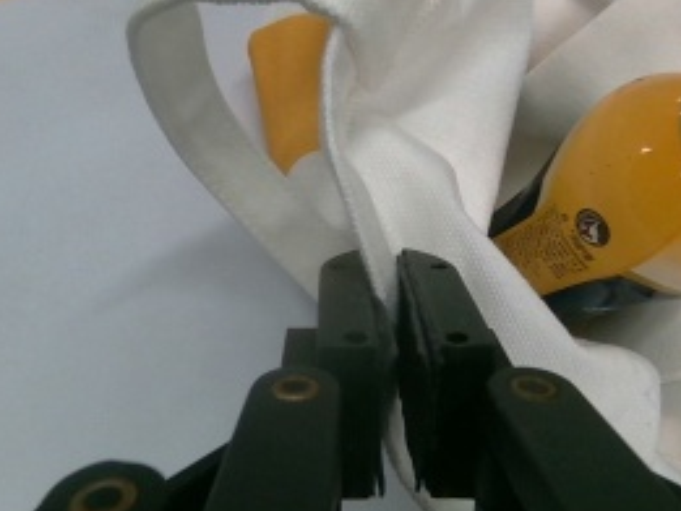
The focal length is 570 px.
Input: Taking point x=580, y=426 as the closer one, how much farther is the bottle located at x=661, y=186, in inches?
Output: Around 2.7 inches.
Input: Distance between point x=541, y=149 and the bottle located at x=661, y=186 please
(Unit: inches)
Output: Around 3.2 inches.
Input: Of point x=400, y=496 and point x=215, y=63, which lies nearer to the camera?
Output: Point x=400, y=496.
Input: In this picture, how far from the camera is point x=262, y=32, in inches?
Output: Around 9.3 inches.
Input: I need the actual distance from point x=215, y=63 to point x=570, y=9, not the on-screen one. (Unit: inches)
Output: Around 6.2 inches.
Input: Distance of point x=570, y=9 from the lens, in inches?
Output: Around 8.6 inches.
Input: Give me the depth of point x=541, y=149. (Unit: inches)
Output: Around 8.4 inches.
Input: distance from point x=611, y=285 to point x=580, y=426, in inches?
Output: Around 4.1 inches.
